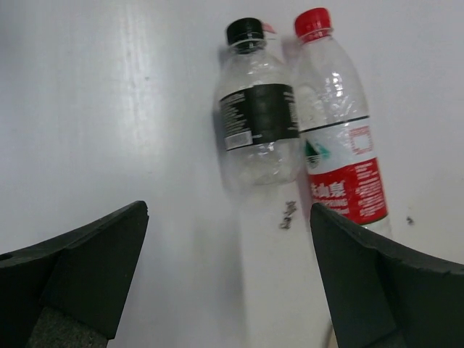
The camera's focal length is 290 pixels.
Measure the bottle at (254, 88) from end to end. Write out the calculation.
Real size ≈ 13.3 cm
Edge pixels: (243, 18), (269, 183)
Apparent size = √((269 − 243)² + (183 − 18)²) = 167 px
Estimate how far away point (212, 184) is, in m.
0.255
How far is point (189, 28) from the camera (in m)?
0.249
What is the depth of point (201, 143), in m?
0.252
